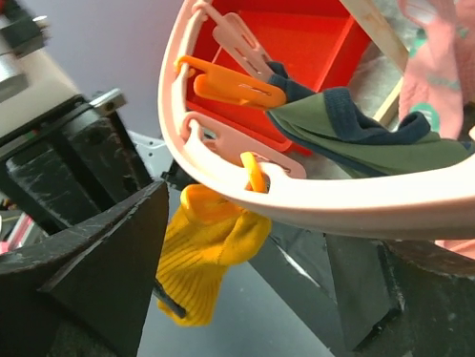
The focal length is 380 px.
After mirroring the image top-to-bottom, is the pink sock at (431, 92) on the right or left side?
right

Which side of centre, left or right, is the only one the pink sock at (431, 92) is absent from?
left

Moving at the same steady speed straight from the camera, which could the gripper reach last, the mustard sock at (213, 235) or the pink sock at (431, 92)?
the pink sock

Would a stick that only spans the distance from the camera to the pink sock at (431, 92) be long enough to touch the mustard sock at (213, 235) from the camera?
yes

